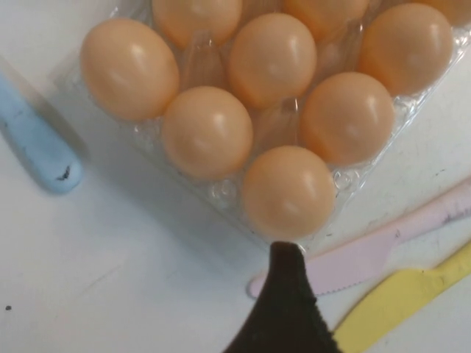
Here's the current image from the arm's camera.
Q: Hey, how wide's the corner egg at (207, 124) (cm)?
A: 4
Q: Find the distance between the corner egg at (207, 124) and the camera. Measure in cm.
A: 20
